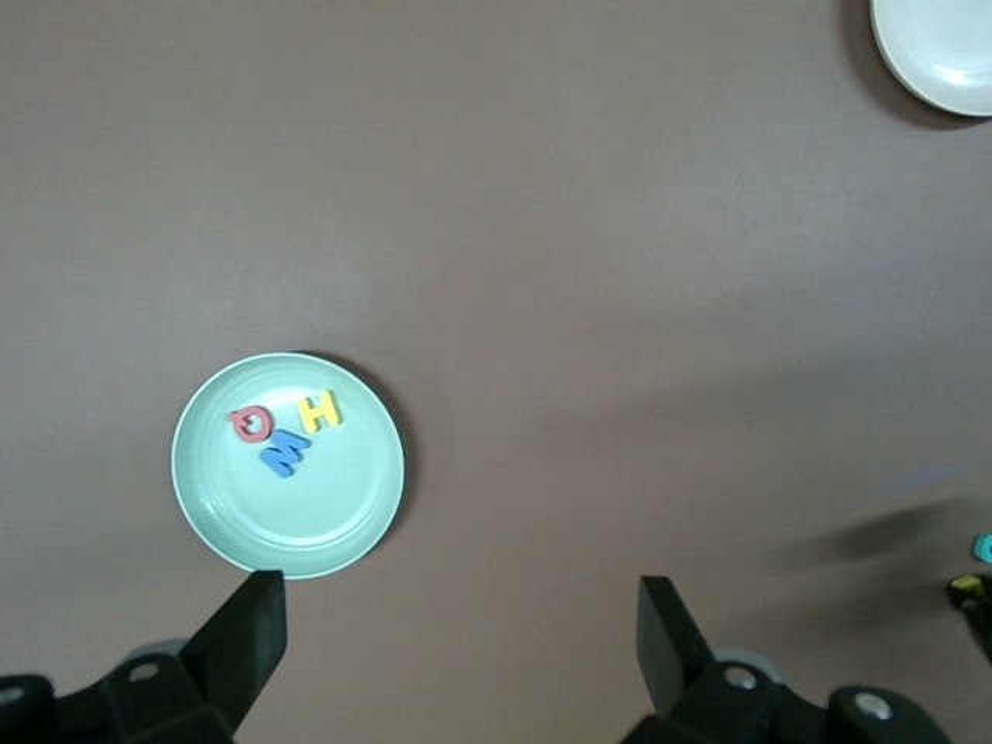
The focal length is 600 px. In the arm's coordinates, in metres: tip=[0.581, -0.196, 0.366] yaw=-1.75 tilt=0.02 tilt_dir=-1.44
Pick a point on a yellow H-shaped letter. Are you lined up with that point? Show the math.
Yellow H-shaped letter: at (326, 409)
Where the gripper would land: (482, 413)
Offset right in the picture ~ -0.137 m
Offset up in the picture ~ 0.008 m
Picture right, in the arm's axes = (cos(yaw), sin(yaw)) = (cos(-1.75), sin(-1.75)) = (-0.178, -0.984)
Picture up, in the arm's axes = (-sin(yaw), cos(yaw)) = (0.984, -0.178)
Move = offset right * picture right + offset up * picture up = -0.137 * (-0.178, -0.984) + 0.008 * (0.984, -0.178) = (0.032, 0.133) m
New position = tip + move = (0.581, -0.196) + (0.032, 0.133) = (0.613, -0.063) m
Length of the move = sqrt(0.032**2 + 0.133**2) = 0.137 m
Lined up (within 0.02 m)? 0.137 >= 0.02, so no
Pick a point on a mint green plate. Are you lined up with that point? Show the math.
Mint green plate: at (307, 523)
Where the gripper would land: (482, 413)
Offset right in the picture ~ -0.161 m
Offset up in the picture ~ -0.095 m
Picture right, in the arm's axes = (cos(yaw), sin(yaw)) = (cos(-1.75), sin(-1.75)) = (-0.178, -0.984)
Picture up, in the arm's axes = (-sin(yaw), cos(yaw)) = (0.984, -0.178)
Move = offset right * picture right + offset up * picture up = -0.161 * (-0.178, -0.984) + (-0.095) * (0.984, -0.178) = (-0.065, 0.175) m
New position = tip + move = (0.581, -0.196) + (-0.065, 0.175) = (0.516, -0.021) m
Length of the move = sqrt((-0.065)**2 + 0.175**2) = 0.187 m
Lined up (within 0.02 m)? 0.187 >= 0.02, so no
